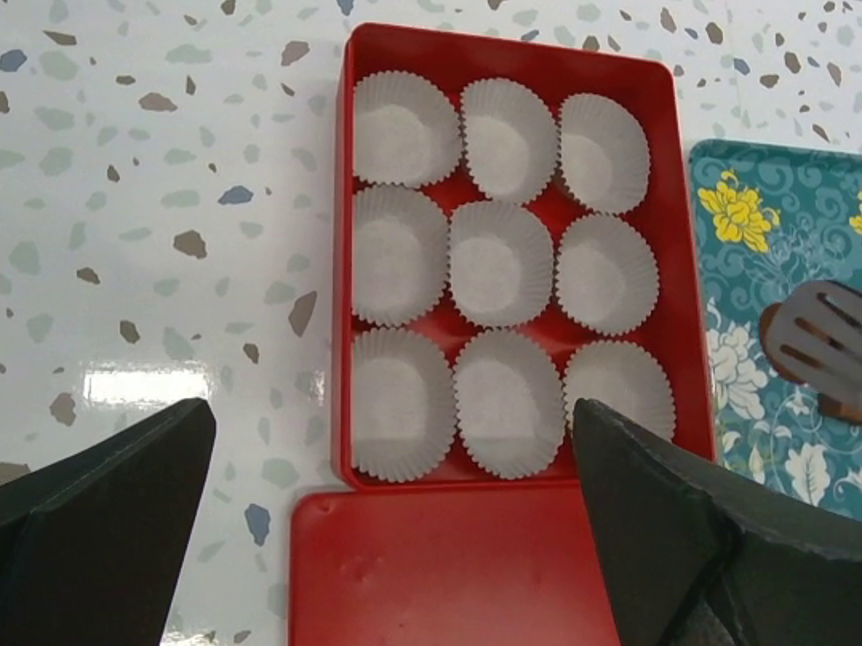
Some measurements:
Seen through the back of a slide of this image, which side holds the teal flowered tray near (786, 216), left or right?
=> left
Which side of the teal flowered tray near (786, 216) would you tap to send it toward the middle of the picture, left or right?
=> right
